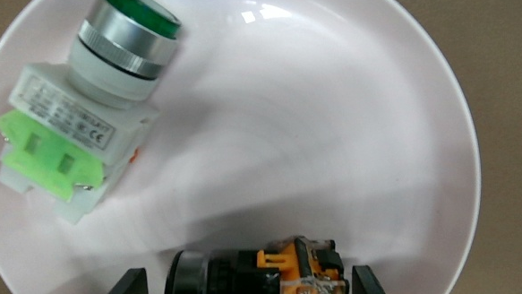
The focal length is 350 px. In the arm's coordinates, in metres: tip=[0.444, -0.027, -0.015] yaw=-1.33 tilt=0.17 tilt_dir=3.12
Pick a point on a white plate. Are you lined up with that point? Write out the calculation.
White plate: pixel (317, 118)
Going straight down, the gripper lands at: (249, 272)
Gap right in the picture: about 0.029 m
Gap up in the picture: about 0.076 m
Picture right, in the arm's axes = (cos(yaw), sin(yaw)) = (cos(-1.33), sin(-1.33)) = (0.238, -0.971)
Picture up, in the arm's axes = (-sin(yaw), cos(yaw)) = (0.971, 0.238)
Move = gap right * picture right + gap up * picture up = 0.029 * (0.238, -0.971) + 0.076 * (0.971, 0.238) = (0.081, -0.010) m
New position = tip + move = (0.444, -0.027) + (0.081, -0.010) = (0.525, -0.037) m
Distance to move = sqrt(0.081^2 + (-0.010)^2) = 0.082 m
Lined up (within 0.02 m)? 0.082 >= 0.02, so no
